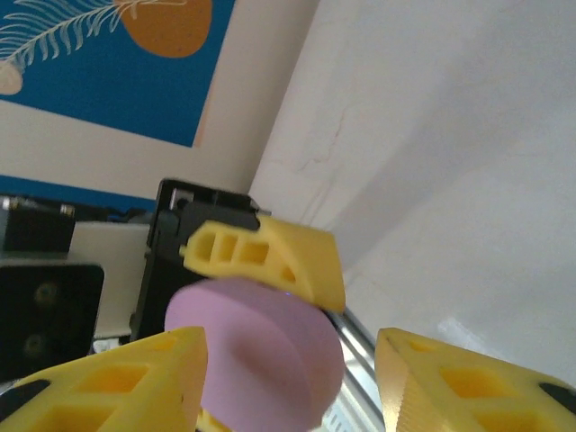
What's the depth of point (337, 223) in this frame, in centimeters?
50.9 centimeters
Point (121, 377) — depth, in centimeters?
7.2 centimeters
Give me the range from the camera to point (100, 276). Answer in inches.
5.3 inches
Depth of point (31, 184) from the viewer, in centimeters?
61.1 centimeters
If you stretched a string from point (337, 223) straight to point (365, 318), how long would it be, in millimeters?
137 millimeters
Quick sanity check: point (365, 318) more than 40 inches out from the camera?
no
